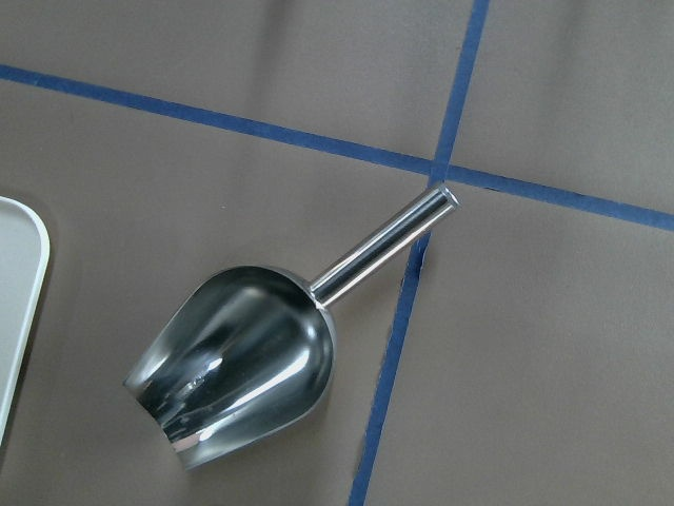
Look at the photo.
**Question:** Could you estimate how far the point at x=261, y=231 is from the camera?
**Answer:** 32.7 centimeters.

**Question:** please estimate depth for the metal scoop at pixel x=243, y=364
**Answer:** 29.7 centimeters.

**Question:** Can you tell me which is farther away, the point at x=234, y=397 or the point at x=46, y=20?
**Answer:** The point at x=46, y=20.

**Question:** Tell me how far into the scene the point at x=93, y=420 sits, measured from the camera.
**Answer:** 33.2 centimeters.

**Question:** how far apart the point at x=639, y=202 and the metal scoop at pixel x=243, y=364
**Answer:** 26.7 centimeters.

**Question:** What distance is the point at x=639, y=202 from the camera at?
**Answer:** 30.6 centimeters.

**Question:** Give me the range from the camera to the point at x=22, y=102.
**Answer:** 34.3 centimeters.

